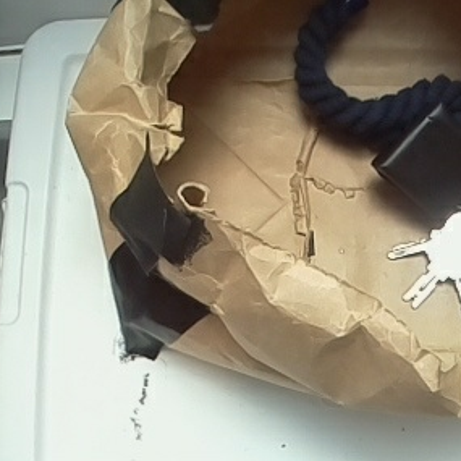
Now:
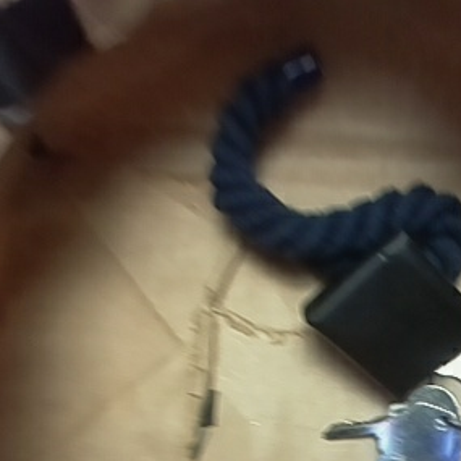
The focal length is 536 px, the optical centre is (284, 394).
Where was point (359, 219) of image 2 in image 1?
[406, 99]
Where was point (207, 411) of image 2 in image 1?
[310, 245]
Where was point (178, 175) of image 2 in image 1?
[265, 82]
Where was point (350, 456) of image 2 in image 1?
[408, 268]
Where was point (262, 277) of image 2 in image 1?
[334, 152]
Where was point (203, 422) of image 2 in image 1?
[308, 253]
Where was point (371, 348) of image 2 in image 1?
[424, 180]
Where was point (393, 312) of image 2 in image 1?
[437, 154]
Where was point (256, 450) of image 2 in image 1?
[344, 269]
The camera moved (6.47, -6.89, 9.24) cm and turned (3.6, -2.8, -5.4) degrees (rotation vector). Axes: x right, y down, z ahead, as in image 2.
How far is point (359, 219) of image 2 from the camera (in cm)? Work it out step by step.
Same point in image 1: (406, 99)
Lens distortion: too large to triangulate
Depth by eye ~ 18.8 cm
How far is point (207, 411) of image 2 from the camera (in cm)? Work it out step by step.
Same point in image 1: (310, 245)
Lens distortion: small
With the camera's turn undone = (310, 245) rotated by (-3.6, 2.8, 5.4) degrees = (348, 284)
Parallax in x = 348 - 207 = 141 px
Pixels from centre = 348 - 284 = 64 px
Depth = (focal length * move right - pixels from centre * move ahead) / parallax = (536 * 6.47 - 64 * 9.24) / 141 = (3467.92 - 591.36) / 141 = 2876.56 / 141 = 20.4 cm
